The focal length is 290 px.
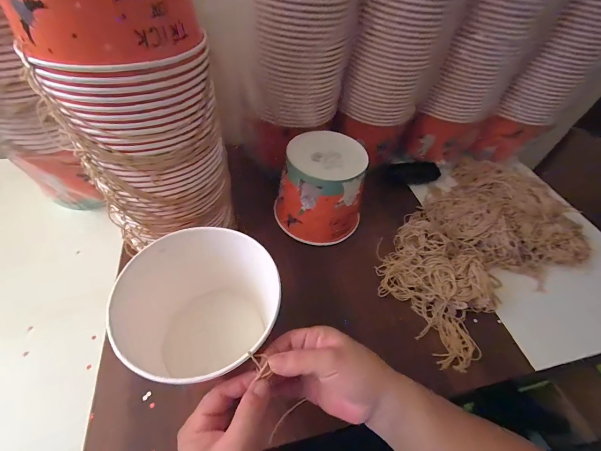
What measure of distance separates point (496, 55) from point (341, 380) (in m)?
0.556

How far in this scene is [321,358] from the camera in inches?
9.82

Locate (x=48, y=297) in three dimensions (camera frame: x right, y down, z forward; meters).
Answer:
(-0.355, 0.102, 0.404)

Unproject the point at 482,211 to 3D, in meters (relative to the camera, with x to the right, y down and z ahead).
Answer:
(0.312, -0.024, 0.491)

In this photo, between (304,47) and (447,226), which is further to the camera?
(447,226)

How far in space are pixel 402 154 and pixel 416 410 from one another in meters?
0.484

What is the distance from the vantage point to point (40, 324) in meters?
0.382

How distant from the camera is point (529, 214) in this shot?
504 mm

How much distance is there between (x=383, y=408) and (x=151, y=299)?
0.249 metres

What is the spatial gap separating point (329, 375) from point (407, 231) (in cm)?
31.8

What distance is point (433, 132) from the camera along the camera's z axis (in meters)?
0.575

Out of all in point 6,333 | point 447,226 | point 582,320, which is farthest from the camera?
point 582,320

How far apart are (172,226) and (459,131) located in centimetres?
55.6

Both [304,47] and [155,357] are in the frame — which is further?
[304,47]

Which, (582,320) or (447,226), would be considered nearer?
(447,226)

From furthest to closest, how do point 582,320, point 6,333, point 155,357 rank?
point 582,320 > point 6,333 > point 155,357

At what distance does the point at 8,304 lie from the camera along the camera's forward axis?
39.3 centimetres

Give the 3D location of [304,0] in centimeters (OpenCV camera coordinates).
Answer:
(0.5, -32.1, 41.0)

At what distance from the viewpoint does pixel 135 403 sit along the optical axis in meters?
0.331

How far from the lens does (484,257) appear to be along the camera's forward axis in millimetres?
489

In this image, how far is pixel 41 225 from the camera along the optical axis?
0.497 metres

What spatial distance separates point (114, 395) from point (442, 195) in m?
0.623

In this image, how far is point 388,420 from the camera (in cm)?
25.2
